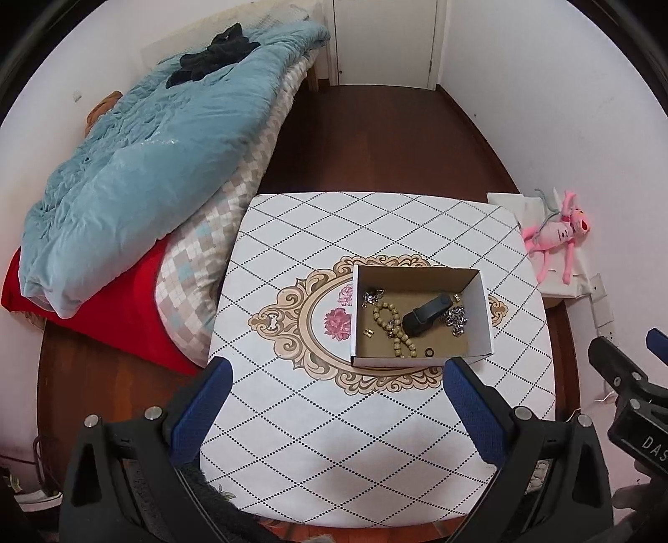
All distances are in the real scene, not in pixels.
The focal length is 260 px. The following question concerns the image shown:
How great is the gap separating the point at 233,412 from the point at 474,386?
33.4 cm

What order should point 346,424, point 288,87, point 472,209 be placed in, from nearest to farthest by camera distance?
1. point 346,424
2. point 472,209
3. point 288,87

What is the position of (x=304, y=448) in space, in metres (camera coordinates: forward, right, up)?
(0.287, -0.042, -0.217)

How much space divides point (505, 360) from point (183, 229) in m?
0.604

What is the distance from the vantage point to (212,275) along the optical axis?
43.4 cm

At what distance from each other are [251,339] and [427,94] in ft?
7.519

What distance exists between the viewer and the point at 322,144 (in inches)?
50.17

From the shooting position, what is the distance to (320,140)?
129.8 cm

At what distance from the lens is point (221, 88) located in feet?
1.608

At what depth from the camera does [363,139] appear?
4.217ft

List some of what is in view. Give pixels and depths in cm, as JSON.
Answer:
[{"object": "box", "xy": [422, 359], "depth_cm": 27.4}]

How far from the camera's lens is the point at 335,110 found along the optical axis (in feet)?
4.858

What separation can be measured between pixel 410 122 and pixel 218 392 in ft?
5.836

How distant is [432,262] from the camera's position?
0.401 meters

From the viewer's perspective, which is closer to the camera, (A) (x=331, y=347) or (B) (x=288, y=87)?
(A) (x=331, y=347)

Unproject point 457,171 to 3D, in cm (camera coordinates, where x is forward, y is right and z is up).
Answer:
(115.9, 64.6, 59.5)

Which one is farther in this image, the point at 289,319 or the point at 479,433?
the point at 289,319

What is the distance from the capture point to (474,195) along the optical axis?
1.084 metres
